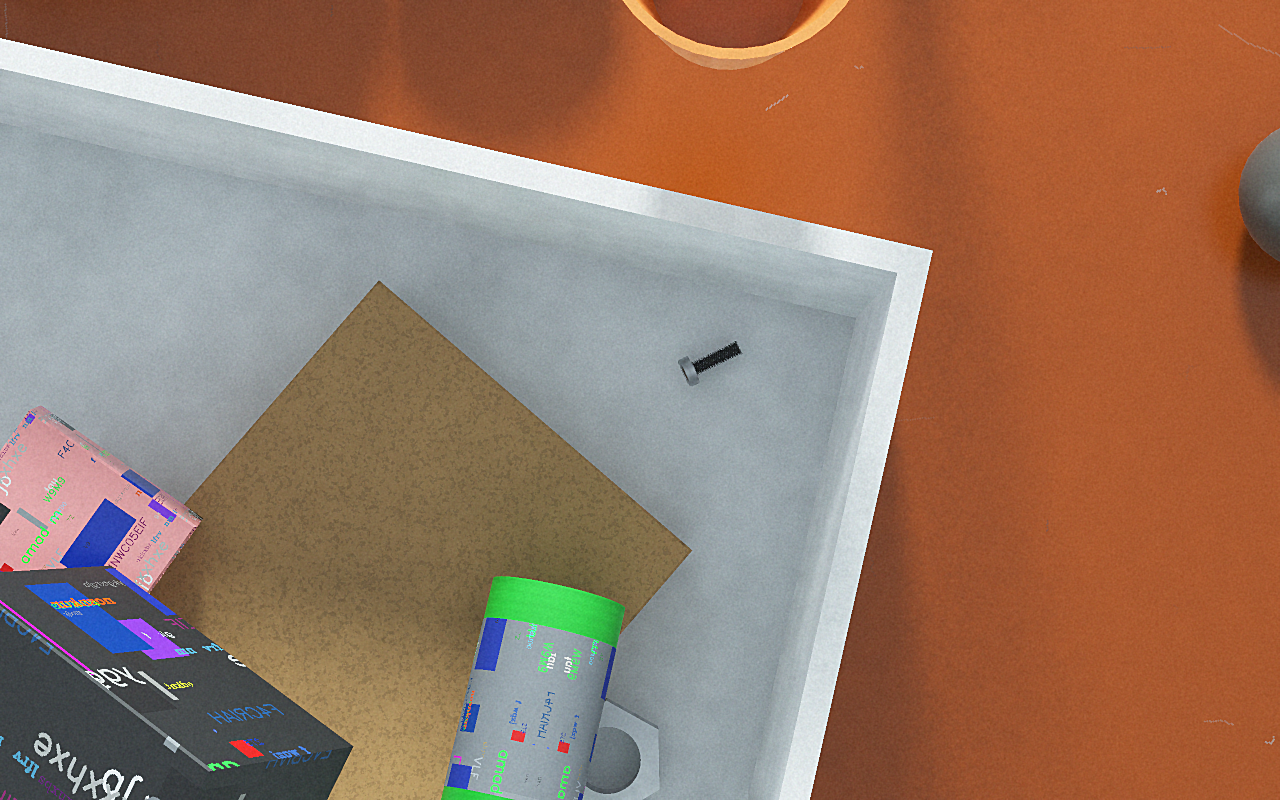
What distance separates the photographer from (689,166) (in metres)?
1.04

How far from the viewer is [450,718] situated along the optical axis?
98.0cm

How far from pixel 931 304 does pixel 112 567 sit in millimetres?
326

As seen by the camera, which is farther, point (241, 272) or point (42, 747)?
point (241, 272)

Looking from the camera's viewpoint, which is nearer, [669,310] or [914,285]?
[914,285]

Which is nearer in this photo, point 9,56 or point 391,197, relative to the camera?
point 9,56

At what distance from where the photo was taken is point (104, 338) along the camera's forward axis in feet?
3.39

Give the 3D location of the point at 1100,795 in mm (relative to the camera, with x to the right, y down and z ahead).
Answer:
(176, 151, 1025)

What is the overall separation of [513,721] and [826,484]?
0.15m

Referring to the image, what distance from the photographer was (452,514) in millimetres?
984

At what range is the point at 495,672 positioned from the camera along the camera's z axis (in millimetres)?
933

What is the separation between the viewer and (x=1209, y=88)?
1040 mm

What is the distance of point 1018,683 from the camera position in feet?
3.37

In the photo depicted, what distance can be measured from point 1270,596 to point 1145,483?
6.4cm

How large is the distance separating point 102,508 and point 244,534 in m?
0.06

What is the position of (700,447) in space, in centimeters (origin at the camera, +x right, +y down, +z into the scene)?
(2.3, 1.8, 102.9)

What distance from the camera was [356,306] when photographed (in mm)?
989

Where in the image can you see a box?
(396, 540)
